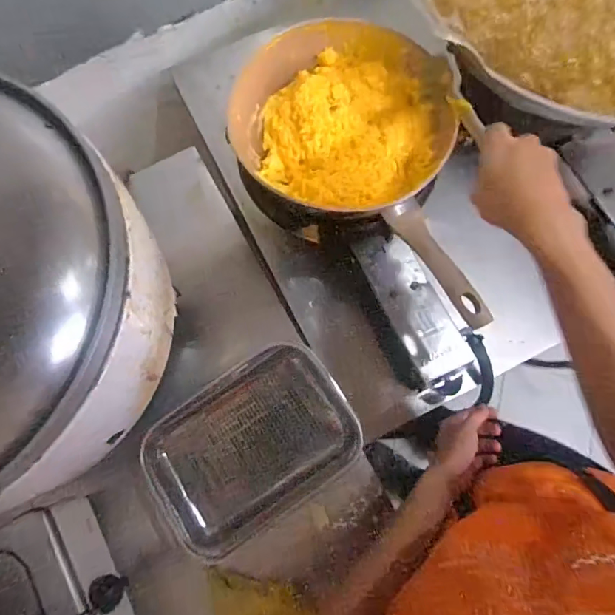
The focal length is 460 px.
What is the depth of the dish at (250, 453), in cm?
67.5
